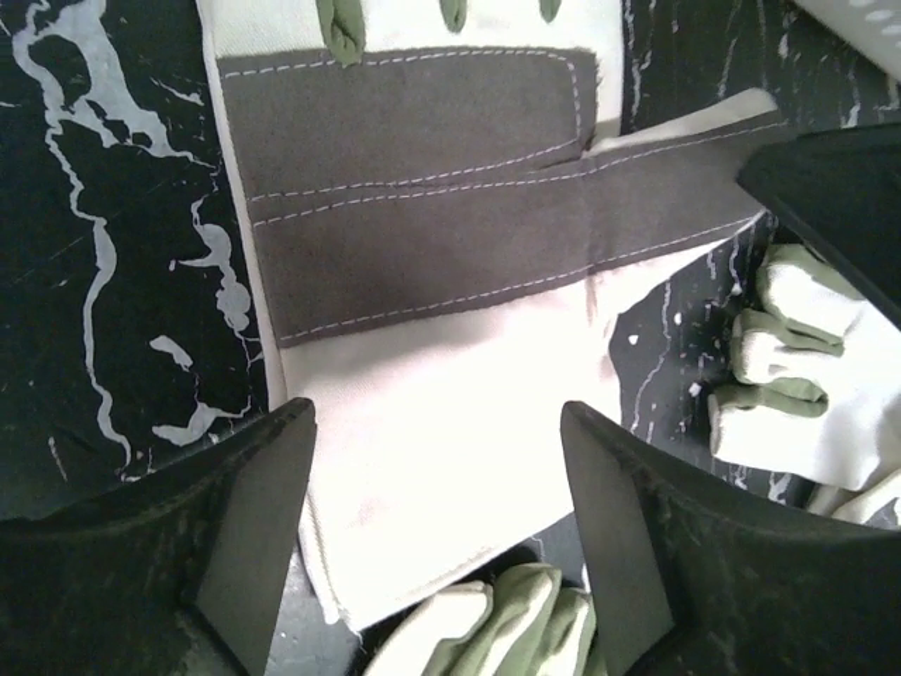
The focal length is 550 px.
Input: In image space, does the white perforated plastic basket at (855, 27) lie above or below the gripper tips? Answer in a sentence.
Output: The white perforated plastic basket at (855, 27) appears above the gripper tips in the image.
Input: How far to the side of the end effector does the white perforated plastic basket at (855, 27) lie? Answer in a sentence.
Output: It's 18.1 centimeters to the right.
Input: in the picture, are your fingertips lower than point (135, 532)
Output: No.
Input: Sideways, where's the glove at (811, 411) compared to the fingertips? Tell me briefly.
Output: Roughly 18.3 centimeters to the right.
